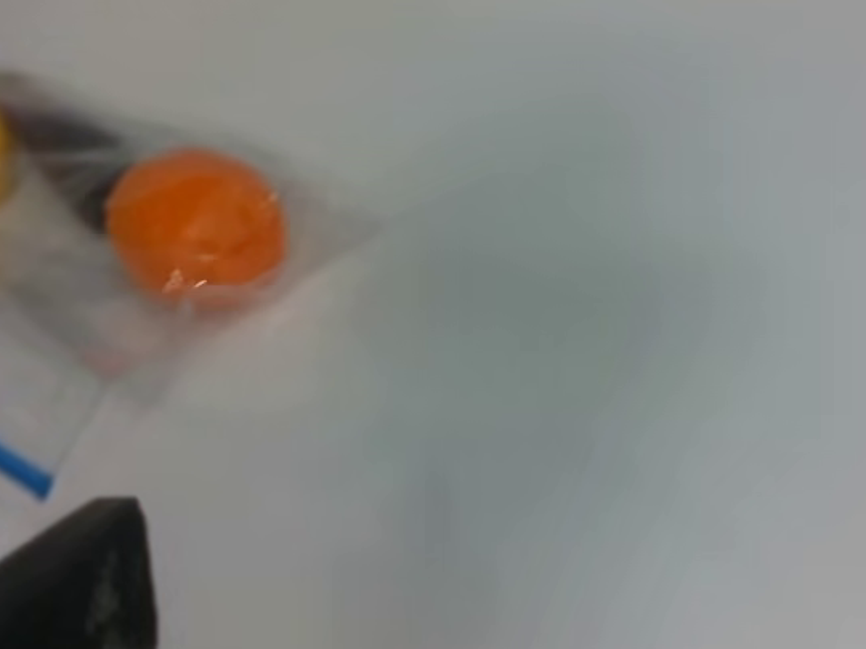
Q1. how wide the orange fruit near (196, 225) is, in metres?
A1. 0.075 m.

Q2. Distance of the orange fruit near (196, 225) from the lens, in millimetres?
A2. 430 mm.

